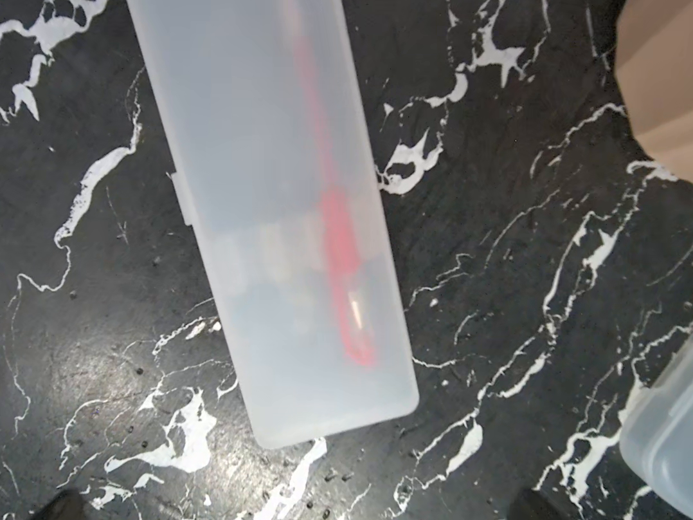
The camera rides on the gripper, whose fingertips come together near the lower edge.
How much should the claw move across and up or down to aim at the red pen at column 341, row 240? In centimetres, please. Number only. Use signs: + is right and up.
[+1.5, +2.6]
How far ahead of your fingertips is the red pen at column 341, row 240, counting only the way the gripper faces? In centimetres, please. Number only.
8.1
